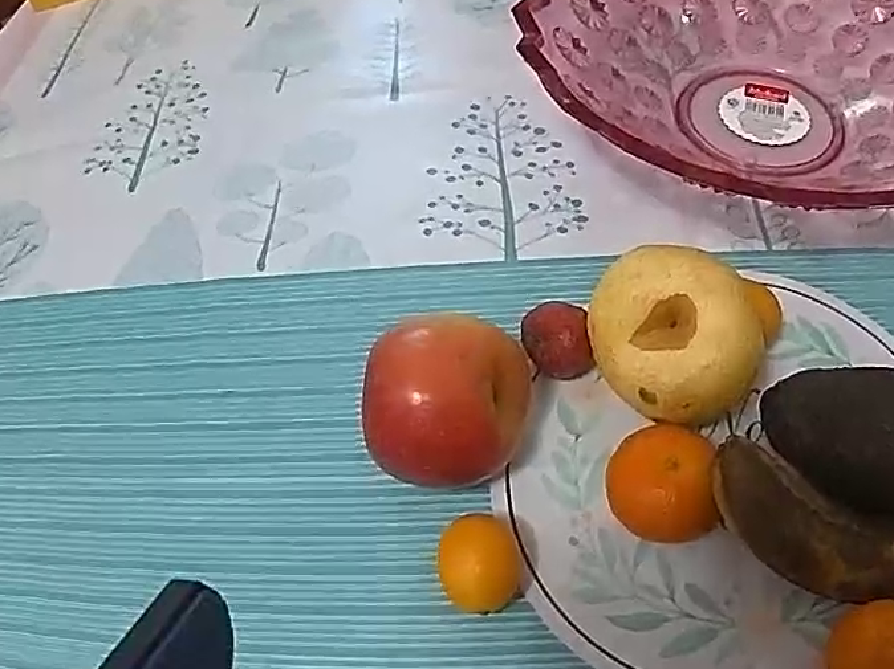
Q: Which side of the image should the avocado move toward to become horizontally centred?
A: left
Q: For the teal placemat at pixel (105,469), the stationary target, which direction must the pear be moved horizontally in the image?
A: left
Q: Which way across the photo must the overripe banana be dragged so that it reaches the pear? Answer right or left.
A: left
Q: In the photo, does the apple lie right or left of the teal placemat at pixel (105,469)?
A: right
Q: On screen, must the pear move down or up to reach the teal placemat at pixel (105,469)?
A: down
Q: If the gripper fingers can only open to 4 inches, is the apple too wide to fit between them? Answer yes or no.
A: no
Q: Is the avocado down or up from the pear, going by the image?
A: down
